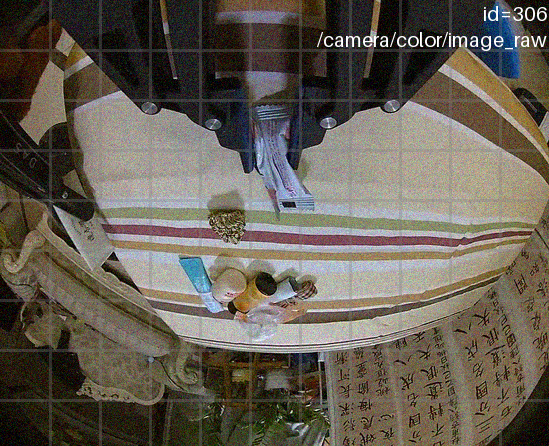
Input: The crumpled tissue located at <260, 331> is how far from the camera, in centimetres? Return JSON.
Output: {"answer_cm": 21.8}
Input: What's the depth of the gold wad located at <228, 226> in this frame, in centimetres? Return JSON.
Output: {"answer_cm": 14.6}
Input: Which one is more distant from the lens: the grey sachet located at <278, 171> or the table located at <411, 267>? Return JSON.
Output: {"answer": "table"}
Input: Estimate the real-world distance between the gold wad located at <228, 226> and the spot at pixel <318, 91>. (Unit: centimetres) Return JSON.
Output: {"answer_cm": 10.8}
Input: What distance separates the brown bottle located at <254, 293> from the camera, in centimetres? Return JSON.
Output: {"answer_cm": 18.3}
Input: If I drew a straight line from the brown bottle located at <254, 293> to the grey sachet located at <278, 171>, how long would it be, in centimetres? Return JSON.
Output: {"answer_cm": 12.0}
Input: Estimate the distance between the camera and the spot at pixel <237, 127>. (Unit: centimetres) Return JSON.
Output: {"answer_cm": 8.2}
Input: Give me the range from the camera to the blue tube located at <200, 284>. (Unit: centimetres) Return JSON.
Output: {"answer_cm": 19.8}
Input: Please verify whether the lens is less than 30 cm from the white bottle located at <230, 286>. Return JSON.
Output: {"answer": true}
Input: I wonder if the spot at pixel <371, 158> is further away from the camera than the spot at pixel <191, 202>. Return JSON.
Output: {"answer": false}
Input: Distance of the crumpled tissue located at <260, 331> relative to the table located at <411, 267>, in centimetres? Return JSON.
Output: {"answer_cm": 18.9}
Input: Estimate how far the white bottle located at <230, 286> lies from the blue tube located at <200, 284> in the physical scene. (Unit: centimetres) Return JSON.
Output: {"answer_cm": 4.2}
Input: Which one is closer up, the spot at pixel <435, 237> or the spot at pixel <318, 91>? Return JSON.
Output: {"answer": "spot at pixel <318, 91>"}
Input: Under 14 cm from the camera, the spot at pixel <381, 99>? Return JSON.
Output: {"answer": true}
